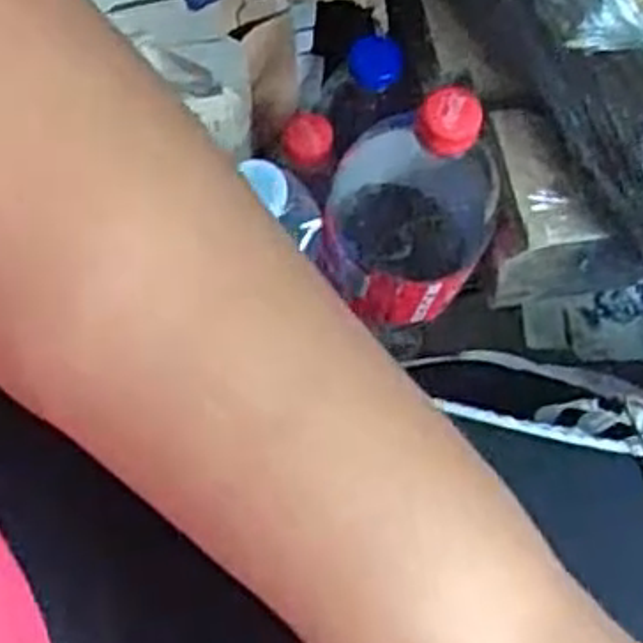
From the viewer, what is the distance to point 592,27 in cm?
38.9

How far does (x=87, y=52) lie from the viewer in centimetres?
24.2

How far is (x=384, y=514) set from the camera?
221mm

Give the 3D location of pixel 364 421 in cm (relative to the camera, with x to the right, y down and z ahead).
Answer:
(0.9, 1.9, 22.8)

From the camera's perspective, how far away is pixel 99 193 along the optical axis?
232 millimetres

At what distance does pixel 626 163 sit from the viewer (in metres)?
0.59

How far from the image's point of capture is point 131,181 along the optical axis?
9.29 inches

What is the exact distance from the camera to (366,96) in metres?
0.65

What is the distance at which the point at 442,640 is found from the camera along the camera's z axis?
217 millimetres

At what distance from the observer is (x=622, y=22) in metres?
0.39
